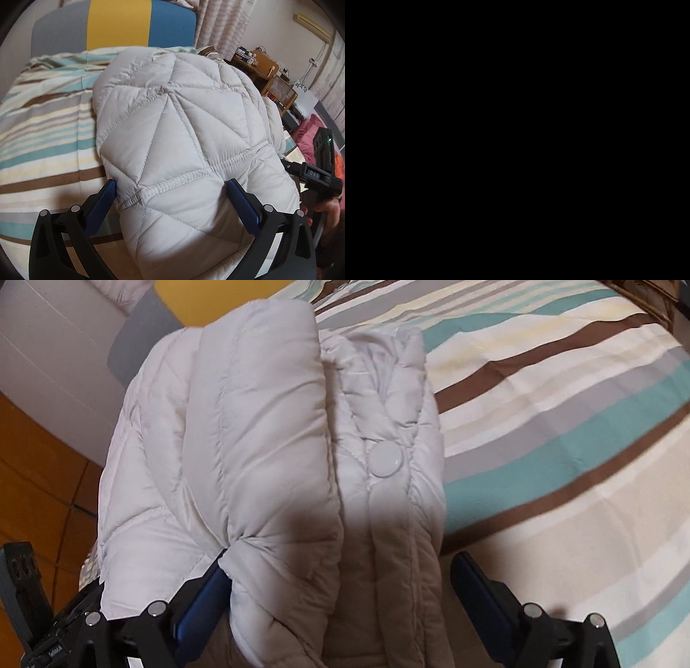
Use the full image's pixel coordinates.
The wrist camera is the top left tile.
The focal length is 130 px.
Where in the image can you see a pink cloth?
[310,133]

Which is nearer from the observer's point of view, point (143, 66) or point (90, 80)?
point (143, 66)

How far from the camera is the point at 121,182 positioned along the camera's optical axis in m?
0.104

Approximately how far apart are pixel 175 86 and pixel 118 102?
0.069 m

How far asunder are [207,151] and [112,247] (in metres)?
0.138

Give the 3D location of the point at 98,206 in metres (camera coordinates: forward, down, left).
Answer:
(0.072, 0.041, 0.050)

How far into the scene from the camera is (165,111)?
0.118m

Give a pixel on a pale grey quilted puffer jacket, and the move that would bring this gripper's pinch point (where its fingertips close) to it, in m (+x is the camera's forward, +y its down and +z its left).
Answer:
(172,120), offset (-0.017, -0.055, 0.000)

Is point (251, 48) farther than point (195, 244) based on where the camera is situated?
Yes

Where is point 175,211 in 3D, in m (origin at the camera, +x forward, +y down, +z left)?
(0.088, 0.049, -0.002)

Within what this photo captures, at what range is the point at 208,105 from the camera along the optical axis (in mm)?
117

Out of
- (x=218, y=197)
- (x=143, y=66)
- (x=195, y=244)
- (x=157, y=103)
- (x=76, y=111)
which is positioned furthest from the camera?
(x=76, y=111)

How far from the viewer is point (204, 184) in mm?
99

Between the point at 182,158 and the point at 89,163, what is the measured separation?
0.130 m

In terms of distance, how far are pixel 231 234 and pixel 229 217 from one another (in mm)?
15

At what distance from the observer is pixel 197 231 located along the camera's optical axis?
0.272 feet

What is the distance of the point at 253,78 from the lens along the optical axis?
44.05 inches

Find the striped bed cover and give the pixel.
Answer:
[43, 129]

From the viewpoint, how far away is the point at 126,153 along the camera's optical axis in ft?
0.365

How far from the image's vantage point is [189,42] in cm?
77.6
